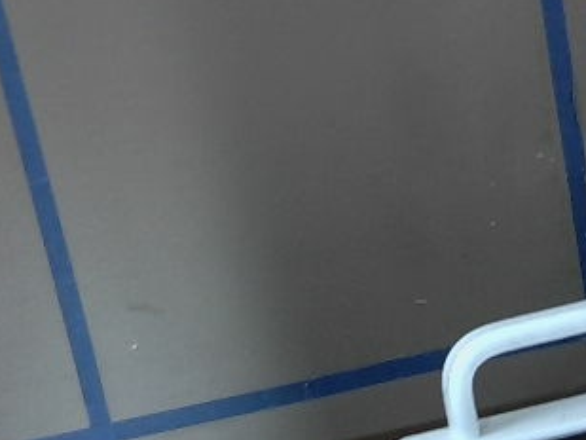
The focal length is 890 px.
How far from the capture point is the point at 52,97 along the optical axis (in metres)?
0.403

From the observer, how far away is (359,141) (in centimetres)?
40.3

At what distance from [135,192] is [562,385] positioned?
0.719 feet

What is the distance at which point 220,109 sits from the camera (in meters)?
0.402

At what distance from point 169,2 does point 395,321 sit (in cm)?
17.5

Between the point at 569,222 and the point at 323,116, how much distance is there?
0.406 feet

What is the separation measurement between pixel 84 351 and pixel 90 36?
143 mm

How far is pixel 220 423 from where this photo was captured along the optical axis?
0.417 meters

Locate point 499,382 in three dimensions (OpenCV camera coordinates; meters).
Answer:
(0.098, 0.077, 0.413)

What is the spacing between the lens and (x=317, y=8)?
397mm

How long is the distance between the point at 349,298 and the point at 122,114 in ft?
0.433

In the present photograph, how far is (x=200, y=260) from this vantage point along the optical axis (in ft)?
1.344

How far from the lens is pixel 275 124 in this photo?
0.403 metres

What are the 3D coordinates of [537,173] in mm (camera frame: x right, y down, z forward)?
(112, -21, 403)

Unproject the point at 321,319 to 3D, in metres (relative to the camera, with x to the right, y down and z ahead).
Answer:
(0.013, 0.046, 0.411)

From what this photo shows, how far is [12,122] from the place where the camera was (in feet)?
1.326

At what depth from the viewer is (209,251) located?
16.10 inches

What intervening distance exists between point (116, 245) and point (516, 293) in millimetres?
186
